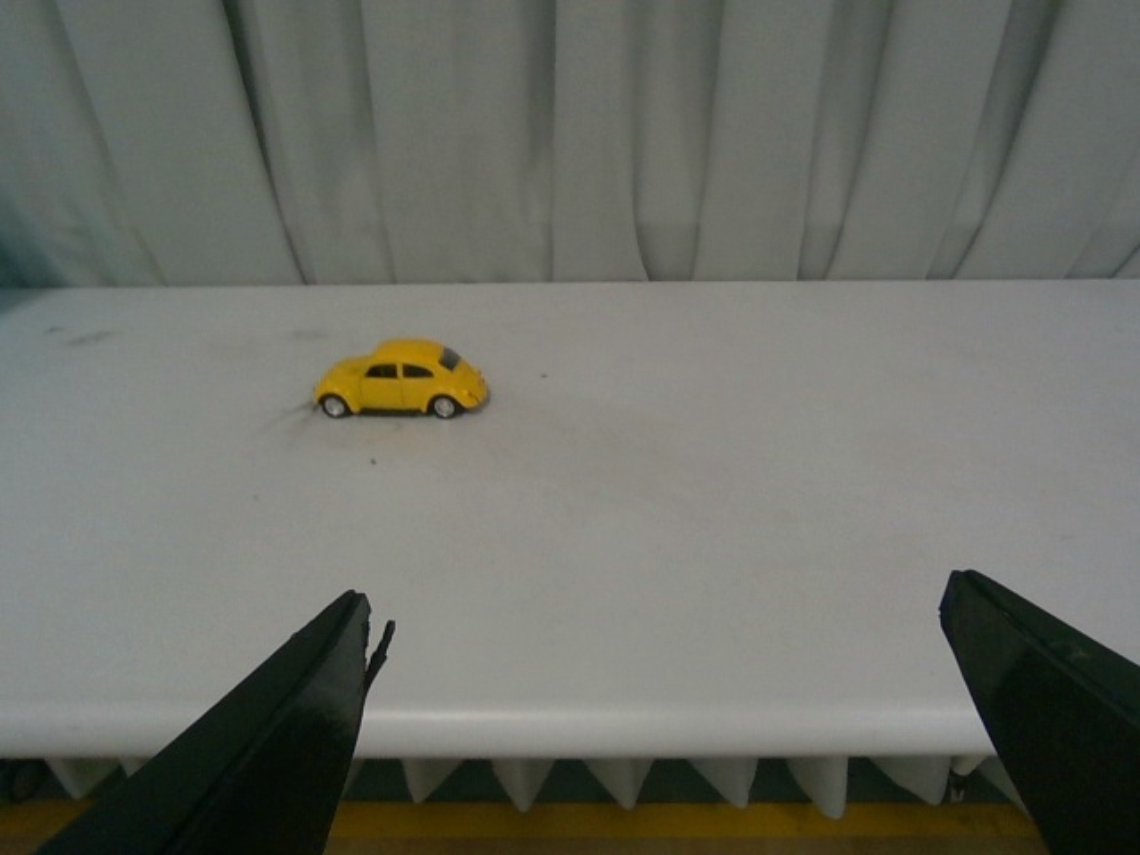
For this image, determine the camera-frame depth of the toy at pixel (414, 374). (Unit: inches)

19.0

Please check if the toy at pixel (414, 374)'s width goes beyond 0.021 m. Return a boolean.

true

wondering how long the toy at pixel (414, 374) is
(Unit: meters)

0.110

